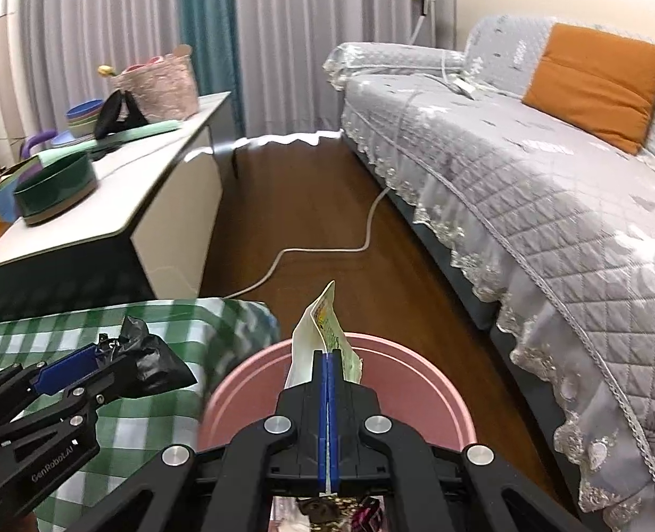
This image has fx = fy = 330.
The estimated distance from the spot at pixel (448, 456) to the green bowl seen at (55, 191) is 493 mm.
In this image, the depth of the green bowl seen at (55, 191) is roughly 318 mm.
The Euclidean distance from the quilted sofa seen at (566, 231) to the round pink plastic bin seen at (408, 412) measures 303 mm.
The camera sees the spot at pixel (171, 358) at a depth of 191 mm.
